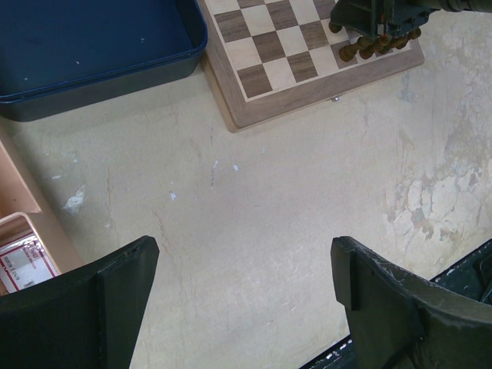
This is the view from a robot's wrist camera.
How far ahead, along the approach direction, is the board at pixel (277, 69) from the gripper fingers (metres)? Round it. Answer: About 0.25m.
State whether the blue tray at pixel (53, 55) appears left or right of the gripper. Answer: Left.
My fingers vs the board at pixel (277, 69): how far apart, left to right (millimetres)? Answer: Right: 21mm.
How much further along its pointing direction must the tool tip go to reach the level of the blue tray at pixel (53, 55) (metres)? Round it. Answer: About 0.20m.
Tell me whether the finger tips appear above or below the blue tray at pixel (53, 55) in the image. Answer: Below.
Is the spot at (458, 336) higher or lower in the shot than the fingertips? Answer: Lower.
